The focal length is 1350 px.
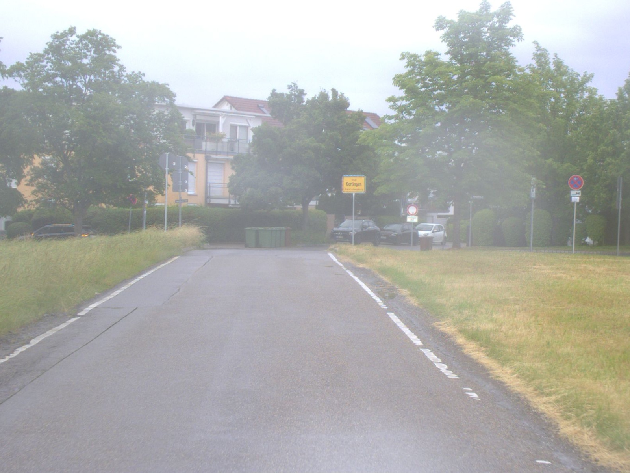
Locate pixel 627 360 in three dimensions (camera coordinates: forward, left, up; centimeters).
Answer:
(1357, -314, -124)

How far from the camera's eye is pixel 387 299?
22868mm

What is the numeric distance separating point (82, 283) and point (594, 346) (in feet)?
33.8

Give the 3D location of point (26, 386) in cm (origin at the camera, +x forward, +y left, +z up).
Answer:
(1211, 259, -133)

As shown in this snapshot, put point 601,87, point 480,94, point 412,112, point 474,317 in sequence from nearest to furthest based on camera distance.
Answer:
point 474,317
point 480,94
point 412,112
point 601,87

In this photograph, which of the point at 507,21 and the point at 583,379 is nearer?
the point at 583,379

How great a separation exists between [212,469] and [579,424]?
10.5 ft

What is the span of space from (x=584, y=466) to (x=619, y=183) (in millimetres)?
54694

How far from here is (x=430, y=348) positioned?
1570 cm

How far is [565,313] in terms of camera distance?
1894cm

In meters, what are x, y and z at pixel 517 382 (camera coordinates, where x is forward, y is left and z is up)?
(12.62, -1.89, -1.36)

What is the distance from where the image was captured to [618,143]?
6870cm

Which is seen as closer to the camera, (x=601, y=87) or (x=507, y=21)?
(x=507, y=21)

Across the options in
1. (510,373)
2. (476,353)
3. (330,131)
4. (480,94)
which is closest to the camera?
(510,373)

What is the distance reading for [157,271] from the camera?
3181 centimetres

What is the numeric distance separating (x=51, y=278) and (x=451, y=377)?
9.13 m

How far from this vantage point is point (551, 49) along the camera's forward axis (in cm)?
7226

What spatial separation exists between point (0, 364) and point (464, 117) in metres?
39.0

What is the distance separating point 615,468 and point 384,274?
22112mm

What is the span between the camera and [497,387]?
40.2 feet

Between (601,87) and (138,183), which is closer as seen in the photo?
(138,183)

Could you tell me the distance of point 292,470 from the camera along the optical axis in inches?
323

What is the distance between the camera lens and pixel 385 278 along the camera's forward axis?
95.1 ft
